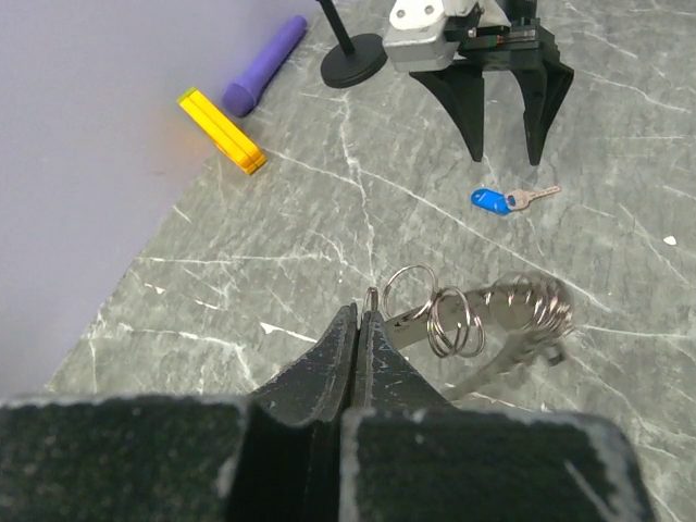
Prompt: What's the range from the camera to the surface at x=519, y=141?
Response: In this image, the depth of the surface at x=519, y=141 is roughly 19.5 in.

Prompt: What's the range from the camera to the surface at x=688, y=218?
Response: In this image, the depth of the surface at x=688, y=218 is roughly 14.6 in.

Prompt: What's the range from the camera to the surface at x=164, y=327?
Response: In this image, the depth of the surface at x=164, y=327 is roughly 22.8 in.

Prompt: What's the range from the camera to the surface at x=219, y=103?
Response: In this image, the depth of the surface at x=219, y=103 is roughly 29.7 in.

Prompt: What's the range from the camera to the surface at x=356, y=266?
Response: In this image, the depth of the surface at x=356, y=266 is roughly 19.7 in.

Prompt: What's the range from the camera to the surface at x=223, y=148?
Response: In this image, the depth of the surface at x=223, y=148 is roughly 25.9 in.

